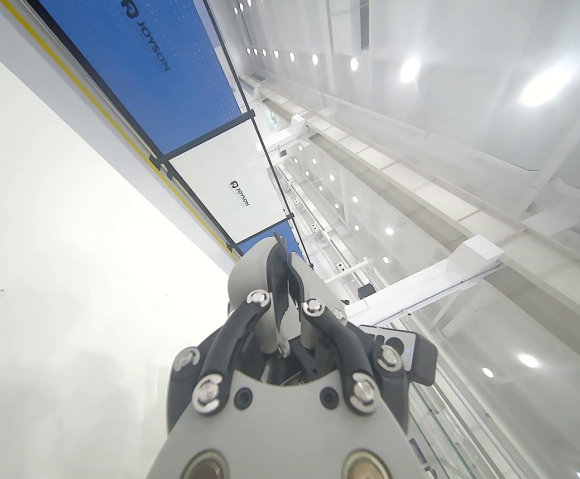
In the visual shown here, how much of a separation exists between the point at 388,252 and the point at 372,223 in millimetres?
806

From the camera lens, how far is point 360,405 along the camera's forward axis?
0.187 ft

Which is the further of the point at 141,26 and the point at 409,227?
the point at 409,227

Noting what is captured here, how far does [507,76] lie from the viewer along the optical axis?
6.580ft

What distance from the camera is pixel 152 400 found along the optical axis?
0.839 ft

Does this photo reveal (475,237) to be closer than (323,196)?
Yes

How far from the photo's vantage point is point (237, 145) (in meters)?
2.13

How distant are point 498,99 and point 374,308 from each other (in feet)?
9.45

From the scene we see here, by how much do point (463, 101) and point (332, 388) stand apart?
154.17 inches

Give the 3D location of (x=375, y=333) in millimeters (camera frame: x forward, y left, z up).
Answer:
(195, -85, -76)

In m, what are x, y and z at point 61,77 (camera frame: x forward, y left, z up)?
(1.242, 1.472, 1.148)

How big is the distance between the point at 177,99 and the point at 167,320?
212.9cm

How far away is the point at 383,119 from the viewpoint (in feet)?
12.57

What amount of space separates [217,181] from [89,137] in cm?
115.3

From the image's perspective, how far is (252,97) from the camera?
7.03 metres

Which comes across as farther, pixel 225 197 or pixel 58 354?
pixel 225 197

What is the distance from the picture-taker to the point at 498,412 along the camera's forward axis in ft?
11.79

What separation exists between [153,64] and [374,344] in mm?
2355

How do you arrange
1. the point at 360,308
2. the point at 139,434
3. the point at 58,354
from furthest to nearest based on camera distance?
the point at 360,308, the point at 139,434, the point at 58,354

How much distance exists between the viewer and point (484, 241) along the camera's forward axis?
7.979ft

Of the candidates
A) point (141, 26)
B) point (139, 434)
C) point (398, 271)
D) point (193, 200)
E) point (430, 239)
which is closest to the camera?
point (139, 434)

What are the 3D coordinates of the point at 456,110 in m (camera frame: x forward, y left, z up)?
(2.672, -2.299, 1.908)

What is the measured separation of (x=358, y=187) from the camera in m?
4.97
